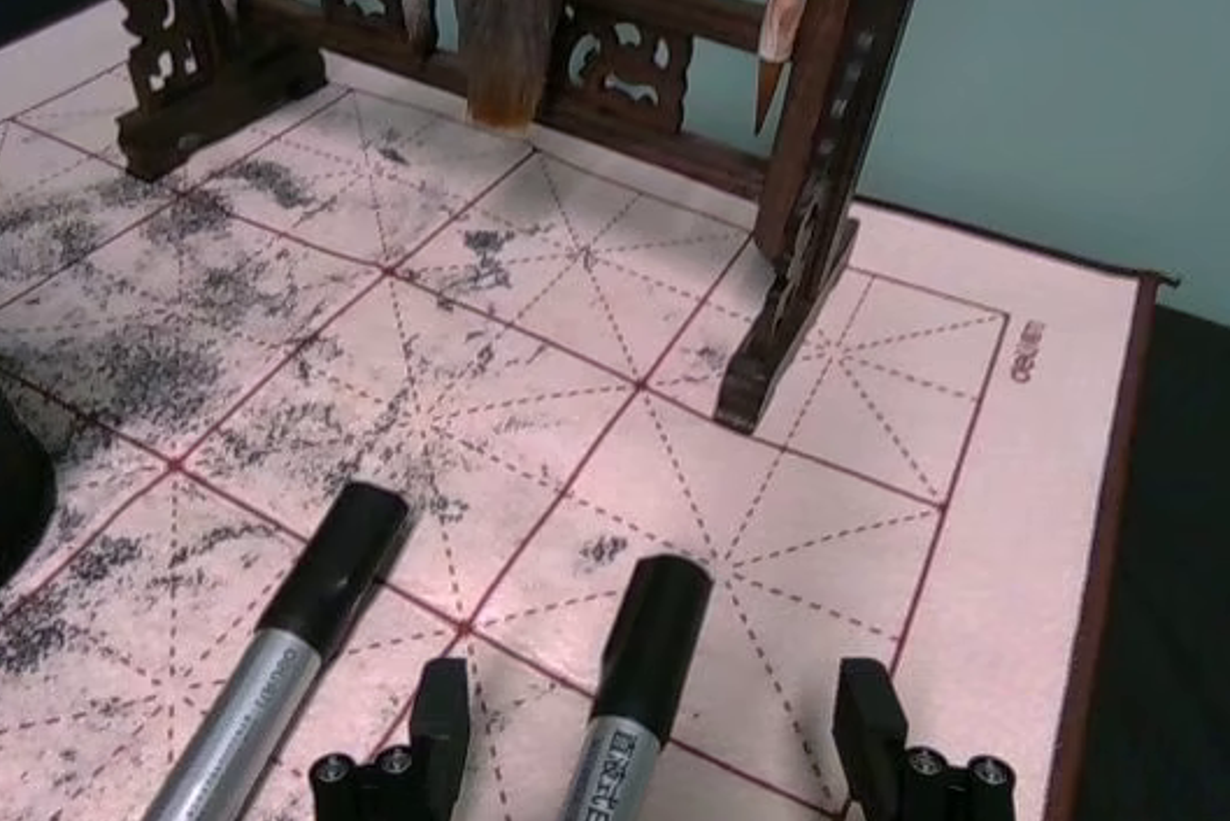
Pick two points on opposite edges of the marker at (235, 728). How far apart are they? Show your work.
Actual size ≈ 1.6 cm
Opposite edges: (210, 713), (272, 750)
Apparent size = sqrt((272 - 210)^2 + (750 - 713)^2) = 72 px
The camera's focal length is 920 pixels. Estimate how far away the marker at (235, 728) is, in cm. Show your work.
Depth = focal length * actual size / apparent size = 920 * 1.6 / 72 = 20.4 cm
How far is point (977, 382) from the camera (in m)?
0.302
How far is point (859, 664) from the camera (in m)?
0.159
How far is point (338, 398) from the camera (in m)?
0.280
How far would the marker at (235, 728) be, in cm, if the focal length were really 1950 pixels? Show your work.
Depth = focal length * actual size / apparent size = 1950 * 1.6 / 72 = 43.3 cm
